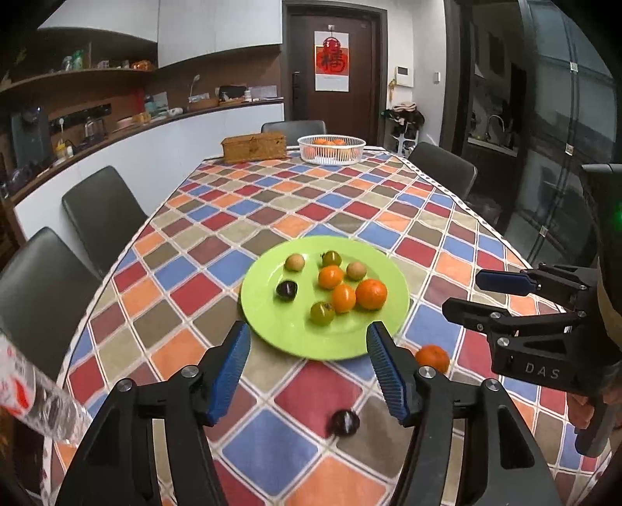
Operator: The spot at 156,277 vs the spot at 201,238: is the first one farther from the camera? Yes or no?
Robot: No.
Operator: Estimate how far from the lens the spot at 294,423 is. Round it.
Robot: 0.19 metres.
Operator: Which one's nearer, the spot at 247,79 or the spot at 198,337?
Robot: The spot at 198,337.
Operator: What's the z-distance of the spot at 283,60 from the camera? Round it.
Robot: 1.50 metres.
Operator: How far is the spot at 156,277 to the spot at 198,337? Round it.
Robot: 0.17 metres.
